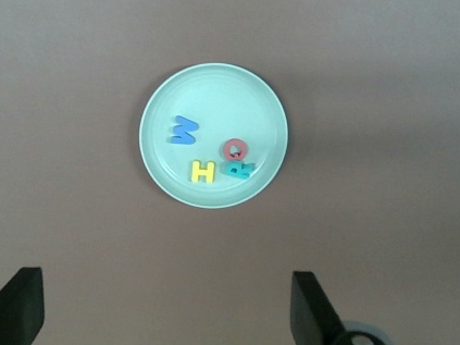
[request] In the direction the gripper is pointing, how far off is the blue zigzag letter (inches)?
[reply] Approximately 16.7 in
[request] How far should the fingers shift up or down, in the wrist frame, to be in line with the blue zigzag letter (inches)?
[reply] Up 0.7 in
